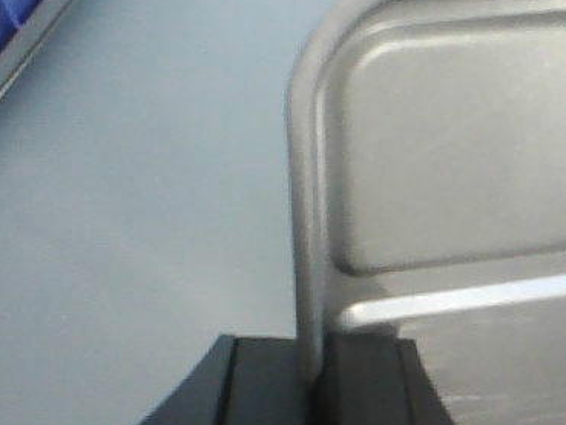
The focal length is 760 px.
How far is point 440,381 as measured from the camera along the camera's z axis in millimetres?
138

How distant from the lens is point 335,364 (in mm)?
100

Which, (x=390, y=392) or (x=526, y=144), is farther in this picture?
(x=526, y=144)

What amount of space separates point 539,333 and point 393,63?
57 mm

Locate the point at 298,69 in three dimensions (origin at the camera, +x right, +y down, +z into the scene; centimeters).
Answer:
(0.2, -2.2, 11.7)

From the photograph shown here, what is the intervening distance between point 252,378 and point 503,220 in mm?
58

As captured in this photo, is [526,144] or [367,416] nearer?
[367,416]

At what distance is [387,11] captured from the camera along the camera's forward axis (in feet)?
0.39

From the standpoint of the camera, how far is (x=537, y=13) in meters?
0.12

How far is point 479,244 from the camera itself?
0.442 feet

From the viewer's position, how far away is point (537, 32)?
127 millimetres

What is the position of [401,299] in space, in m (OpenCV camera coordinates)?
(0.020, 0.015, 0.126)

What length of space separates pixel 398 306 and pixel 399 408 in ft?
0.11

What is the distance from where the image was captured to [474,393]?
142 mm

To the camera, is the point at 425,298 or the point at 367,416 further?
the point at 425,298

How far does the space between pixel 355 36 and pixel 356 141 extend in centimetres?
1.7

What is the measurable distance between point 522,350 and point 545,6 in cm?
6.1

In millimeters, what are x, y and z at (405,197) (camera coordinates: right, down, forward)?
(21, -3, 129)

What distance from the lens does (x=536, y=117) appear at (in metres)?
0.13

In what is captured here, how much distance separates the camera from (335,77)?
0.393 feet
